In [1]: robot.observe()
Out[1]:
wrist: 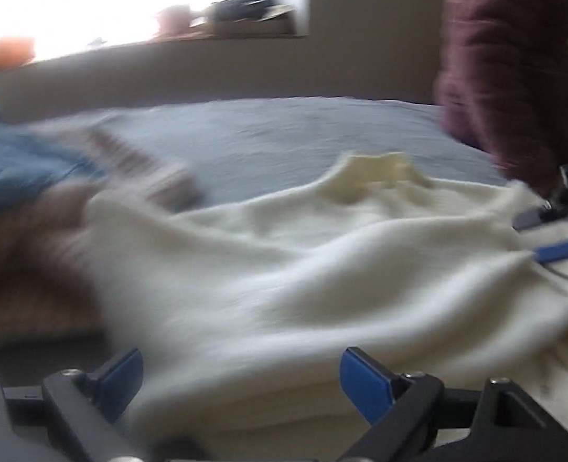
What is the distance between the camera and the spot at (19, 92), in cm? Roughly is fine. About 118 cm.
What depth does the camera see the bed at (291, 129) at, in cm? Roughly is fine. About 60 cm.
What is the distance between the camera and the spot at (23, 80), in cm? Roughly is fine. About 117 cm.
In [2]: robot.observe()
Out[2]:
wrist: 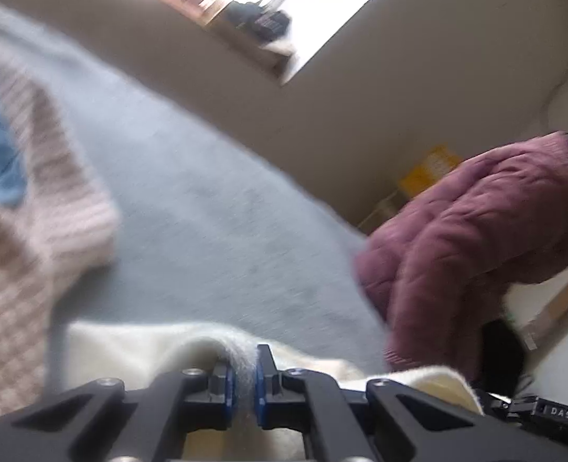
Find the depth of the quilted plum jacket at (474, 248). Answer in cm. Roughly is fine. About 58 cm.
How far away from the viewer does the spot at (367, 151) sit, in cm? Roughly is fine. About 165 cm.
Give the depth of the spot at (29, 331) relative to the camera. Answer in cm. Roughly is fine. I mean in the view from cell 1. About 20 cm.
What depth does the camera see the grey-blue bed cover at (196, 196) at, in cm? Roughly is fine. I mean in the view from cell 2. About 52 cm.
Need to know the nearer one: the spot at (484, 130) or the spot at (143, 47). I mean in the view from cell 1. The spot at (484, 130).
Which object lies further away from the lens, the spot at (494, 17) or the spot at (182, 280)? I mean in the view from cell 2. The spot at (494, 17).
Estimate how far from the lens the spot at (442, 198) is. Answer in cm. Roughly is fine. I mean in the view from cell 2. About 71 cm.
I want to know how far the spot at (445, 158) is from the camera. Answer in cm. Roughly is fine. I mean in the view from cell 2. About 166 cm.
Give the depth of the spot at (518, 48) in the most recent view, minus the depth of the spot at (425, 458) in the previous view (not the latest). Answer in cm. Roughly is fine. 150 cm.
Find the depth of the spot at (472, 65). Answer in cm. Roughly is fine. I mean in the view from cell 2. About 155 cm.
